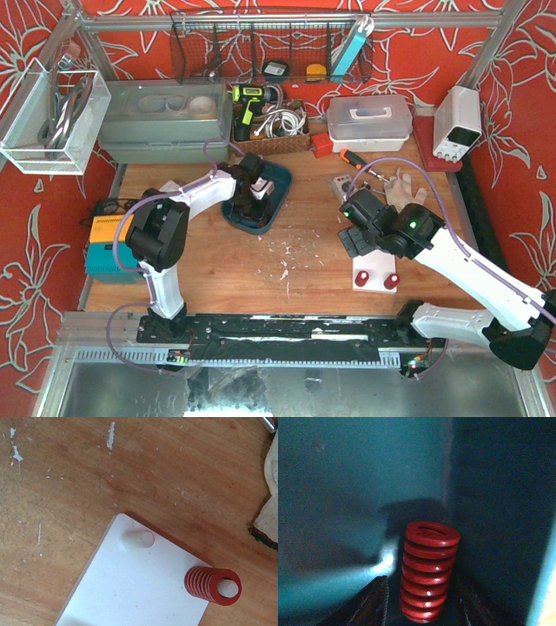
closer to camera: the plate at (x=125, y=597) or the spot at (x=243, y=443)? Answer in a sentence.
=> Comparing the plate at (x=125, y=597) and the spot at (x=243, y=443), the smaller distance from the camera belongs to the plate at (x=125, y=597).
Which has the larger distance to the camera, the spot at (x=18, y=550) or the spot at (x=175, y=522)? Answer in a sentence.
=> Comparing how far the spot at (x=18, y=550) and the spot at (x=175, y=522) are from the camera, the farther is the spot at (x=175, y=522).
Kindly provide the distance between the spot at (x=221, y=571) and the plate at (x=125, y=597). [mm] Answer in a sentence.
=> The direct distance between the spot at (x=221, y=571) and the plate at (x=125, y=597) works out to 89 mm.
